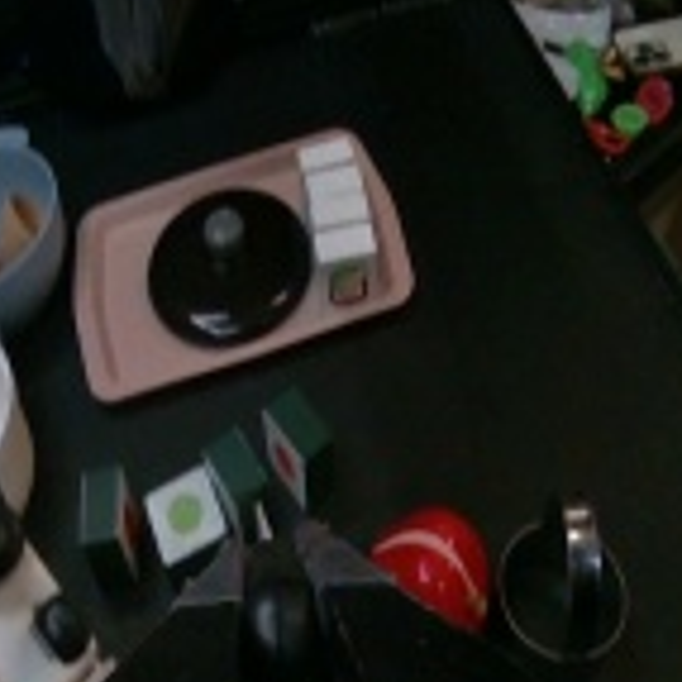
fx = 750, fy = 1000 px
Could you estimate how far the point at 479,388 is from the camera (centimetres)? 44.6 cm
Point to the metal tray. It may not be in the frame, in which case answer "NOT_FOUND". NOT_FOUND
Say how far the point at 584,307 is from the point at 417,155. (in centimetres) 15.1 cm
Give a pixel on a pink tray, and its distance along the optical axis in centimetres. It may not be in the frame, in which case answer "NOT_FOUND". 245,274, 48.2 cm
